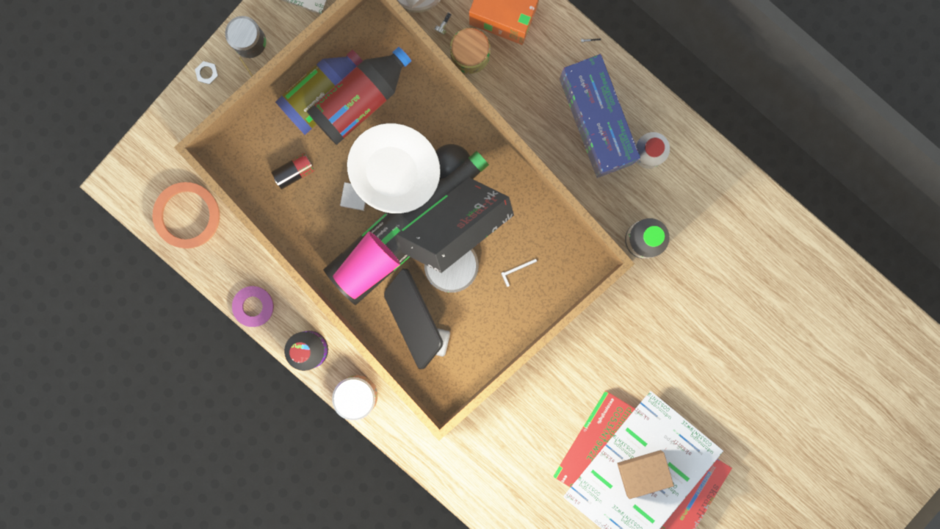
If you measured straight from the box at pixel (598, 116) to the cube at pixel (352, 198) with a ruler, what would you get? ~0.43 meters.
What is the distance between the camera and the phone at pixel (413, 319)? ~3.91 meters.
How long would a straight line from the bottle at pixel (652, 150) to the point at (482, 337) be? ~0.41 meters.
